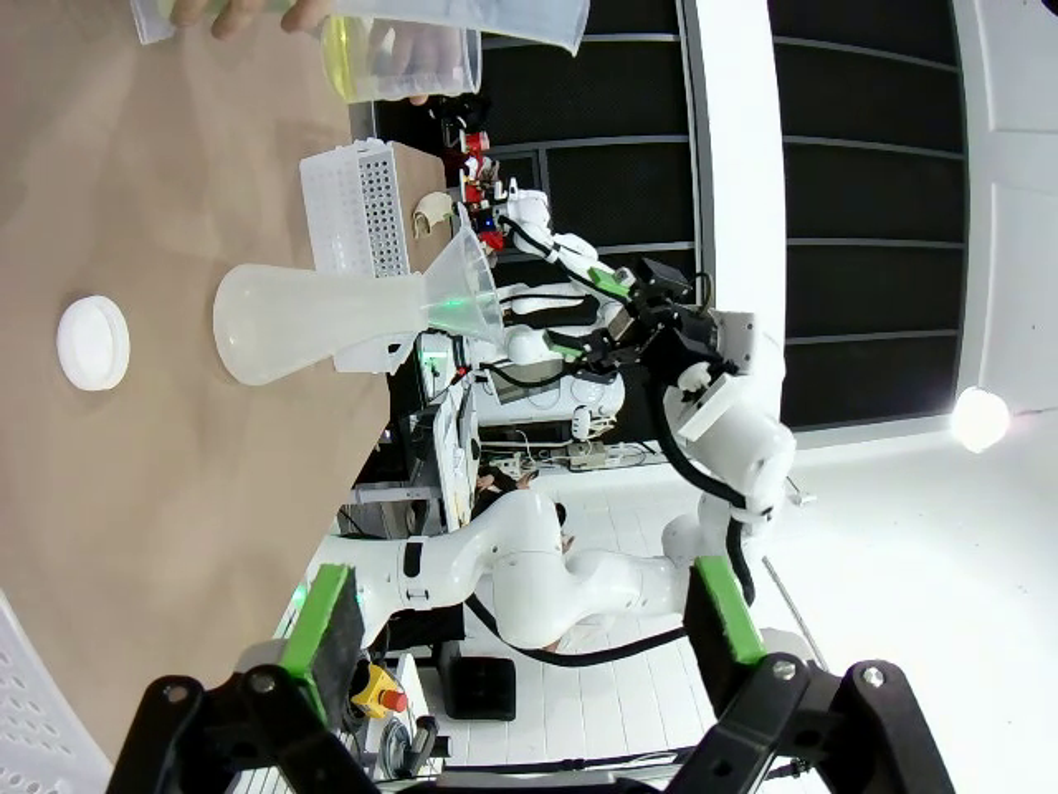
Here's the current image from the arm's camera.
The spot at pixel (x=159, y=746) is 18.1 cm above the tabletop.
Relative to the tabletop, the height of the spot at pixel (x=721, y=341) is 44.2 cm.
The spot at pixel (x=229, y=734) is 18.7 cm above the tabletop.
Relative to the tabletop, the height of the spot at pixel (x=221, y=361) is 0.0 cm.
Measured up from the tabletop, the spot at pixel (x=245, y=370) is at 1.7 cm.
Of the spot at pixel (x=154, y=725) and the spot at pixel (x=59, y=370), the spot at pixel (x=59, y=370) is lower.
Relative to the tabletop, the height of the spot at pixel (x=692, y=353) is 40.5 cm.
